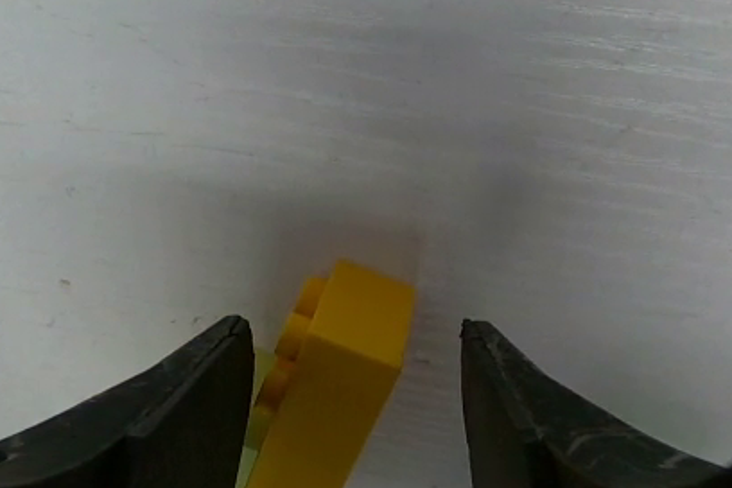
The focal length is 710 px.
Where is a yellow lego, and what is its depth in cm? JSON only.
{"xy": [331, 413], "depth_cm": 13.9}
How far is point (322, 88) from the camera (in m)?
0.143
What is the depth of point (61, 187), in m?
0.161
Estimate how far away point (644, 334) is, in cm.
15.8
